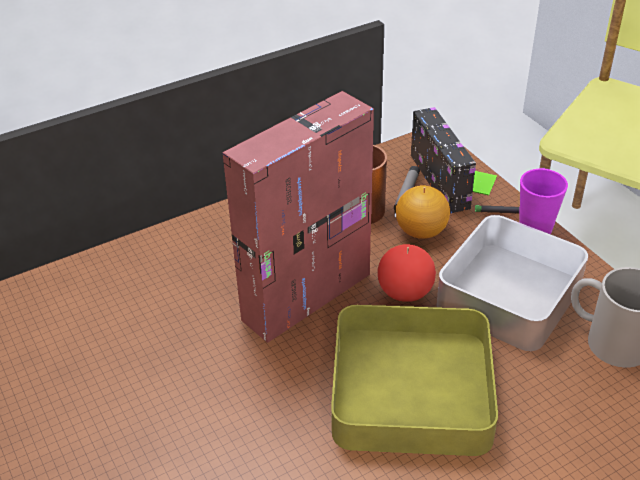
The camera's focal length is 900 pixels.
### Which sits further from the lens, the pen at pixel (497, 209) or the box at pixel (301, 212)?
Of the box at pixel (301, 212) and the pen at pixel (497, 209), the more distant from the viewpoint is the pen.

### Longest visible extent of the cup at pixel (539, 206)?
The real-world length of the cup at pixel (539, 206) comes to approximately 0.09 meters.

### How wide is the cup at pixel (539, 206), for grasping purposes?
The width across the cup at pixel (539, 206) works out to 0.06 meters.

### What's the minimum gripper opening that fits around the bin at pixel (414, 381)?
The real-world width of the bin at pixel (414, 381) is close to 0.21 meters.

